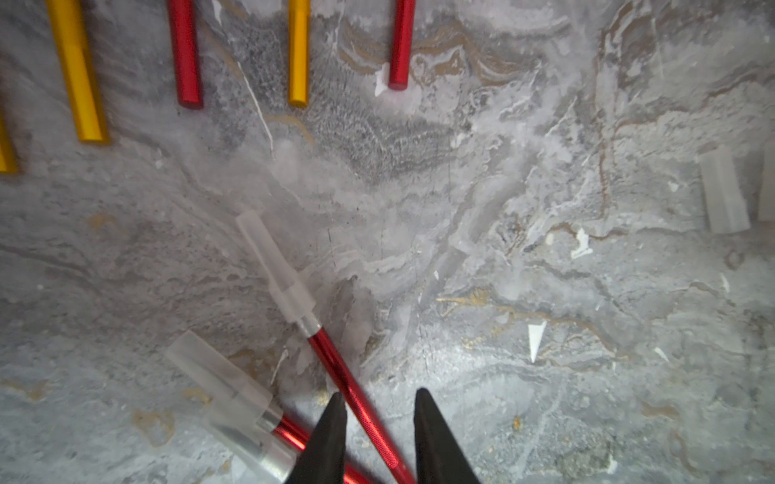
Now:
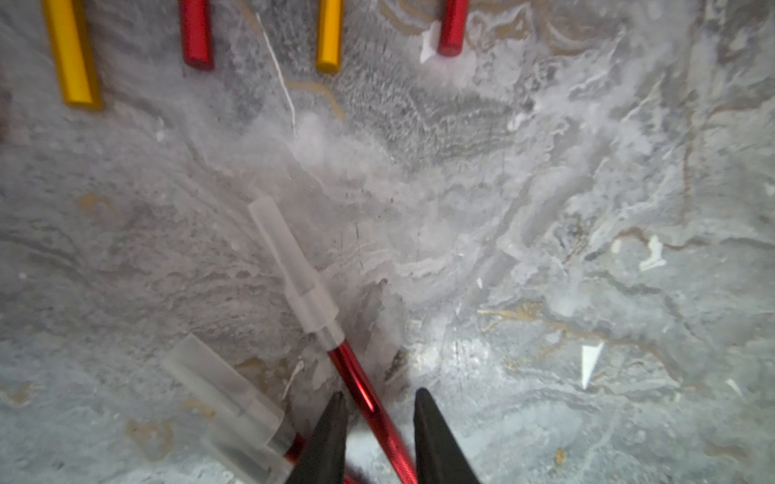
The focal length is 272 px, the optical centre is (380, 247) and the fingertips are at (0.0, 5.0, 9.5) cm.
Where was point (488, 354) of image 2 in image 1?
[448, 336]
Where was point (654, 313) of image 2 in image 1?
[587, 294]
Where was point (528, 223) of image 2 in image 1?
[474, 223]
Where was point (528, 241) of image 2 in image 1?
[475, 238]
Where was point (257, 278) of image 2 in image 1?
[245, 279]
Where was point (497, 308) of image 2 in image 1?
[453, 296]
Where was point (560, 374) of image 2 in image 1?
[510, 350]
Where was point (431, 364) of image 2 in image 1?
[399, 347]
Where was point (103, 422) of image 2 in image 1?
[112, 412]
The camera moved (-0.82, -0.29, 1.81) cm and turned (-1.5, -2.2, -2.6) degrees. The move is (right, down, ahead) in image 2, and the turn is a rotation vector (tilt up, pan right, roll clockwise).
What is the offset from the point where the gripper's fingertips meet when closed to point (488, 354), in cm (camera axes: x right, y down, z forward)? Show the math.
Match in image 1: (448, 336)
Lens distortion: small
Corrected for the turn = (448, 336) rotated by (1.5, 2.2, 2.6) degrees = (455, 332)
Parallax in x = 455 − 488 = -33 px
Pixels from centre = 455 − 380 = 75 px
Depth = (focal length × move right − pixels from centre × move ahead) / parallax = (272 × (-0.82) − 75 × 1.81) / (-33) = (-223.04 − 135.75) / (-33) = -358.79 / (-33) = 10.9 cm
Right of the camera ≈ 4.3 cm
Down from the camera ≈ 4.0 cm
From the fingertips = (right, down, depth) − fingertips = (4.3, 4.0, 10.9) − (0.0, 5.0, 9.5) = (4.3, -1.0, 1.4) cm
If I closed now, would that point be between the fingertips? no
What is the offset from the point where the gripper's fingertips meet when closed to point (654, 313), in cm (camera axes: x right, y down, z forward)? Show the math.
Match in image 1: (587, 294)
Lens distortion: small
Corrected for the turn = (587, 294) rotated by (1.5, 2.2, 2.6) degrees = (601, 298)
Parallax in x = 601 − 654 = -53 px
Pixels from centre = 601 − 380 = 221 px
Depth = (focal length × move right − pixels from centre × move ahead) / parallax = (272 × (-0.82) − 221 × 1.81) / (-53) = (-223.04 − 400.01) / (-53) = -623.05 / (-53) = 11.8 cm
Right of the camera ≈ 11.9 cm
Down from the camera ≈ 2.7 cm
From the fingertips = (right, down, depth) − fingertips = (11.9, 2.7, 11.8) − (0.0, 5.0, 9.5) = (11.9, -2.3, 2.3) cm
If I closed now, would that point be between the fingertips? no
